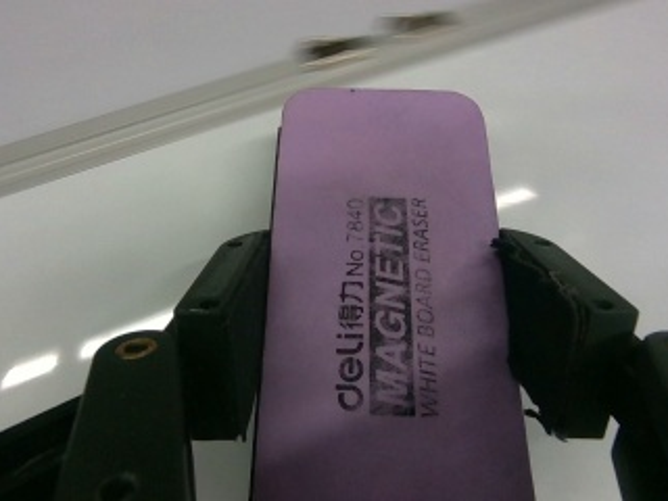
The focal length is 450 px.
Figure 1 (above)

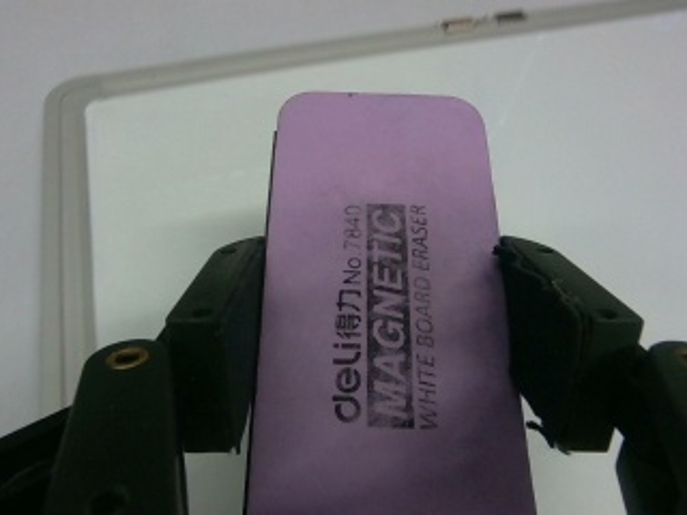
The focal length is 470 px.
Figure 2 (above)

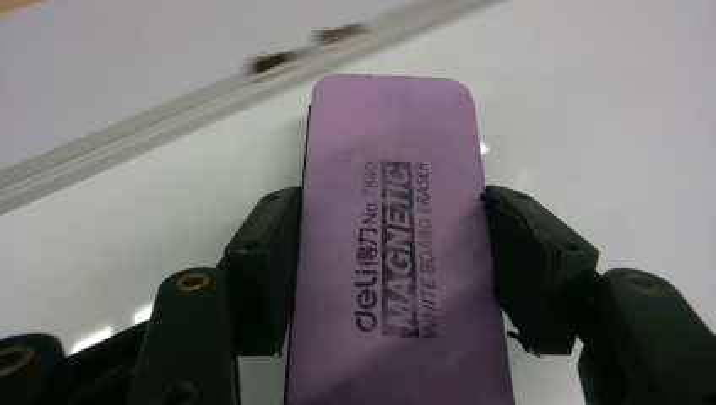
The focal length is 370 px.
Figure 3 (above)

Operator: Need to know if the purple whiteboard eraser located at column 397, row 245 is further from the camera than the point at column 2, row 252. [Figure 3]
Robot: No.
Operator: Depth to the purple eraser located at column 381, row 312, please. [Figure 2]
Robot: Approximately 8.5cm.
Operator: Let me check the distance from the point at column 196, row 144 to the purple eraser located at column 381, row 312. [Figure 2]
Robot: Approximately 15.9cm.
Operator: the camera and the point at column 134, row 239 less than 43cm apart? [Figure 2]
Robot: Yes.
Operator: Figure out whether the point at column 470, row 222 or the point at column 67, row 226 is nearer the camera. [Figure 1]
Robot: The point at column 470, row 222.
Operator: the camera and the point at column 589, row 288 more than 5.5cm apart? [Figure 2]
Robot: Yes.
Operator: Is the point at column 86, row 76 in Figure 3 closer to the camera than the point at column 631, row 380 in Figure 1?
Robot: No.
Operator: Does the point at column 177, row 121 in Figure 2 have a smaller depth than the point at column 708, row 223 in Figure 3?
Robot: No.
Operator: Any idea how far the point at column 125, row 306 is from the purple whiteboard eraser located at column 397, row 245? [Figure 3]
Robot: Approximately 9.3cm.
